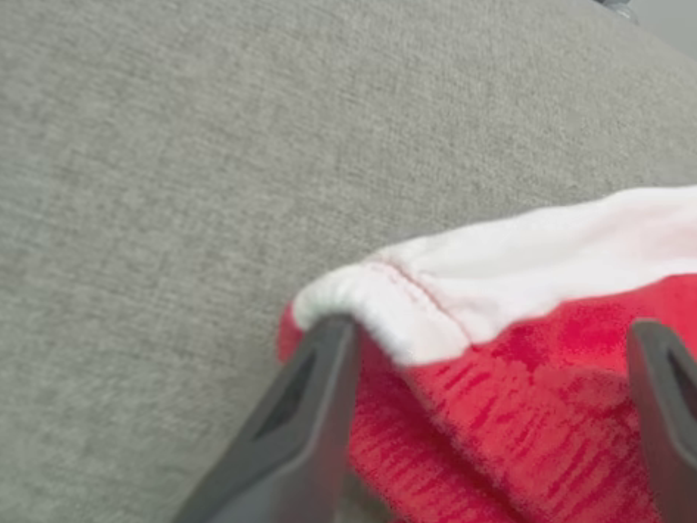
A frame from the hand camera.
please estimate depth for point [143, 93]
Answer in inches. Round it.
About 6 inches
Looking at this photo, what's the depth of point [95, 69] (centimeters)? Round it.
About 16 centimeters
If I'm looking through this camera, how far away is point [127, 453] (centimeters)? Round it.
About 12 centimeters
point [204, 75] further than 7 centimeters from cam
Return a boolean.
True
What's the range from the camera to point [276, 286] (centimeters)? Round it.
About 14 centimeters
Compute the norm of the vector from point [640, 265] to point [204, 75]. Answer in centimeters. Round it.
About 11 centimeters
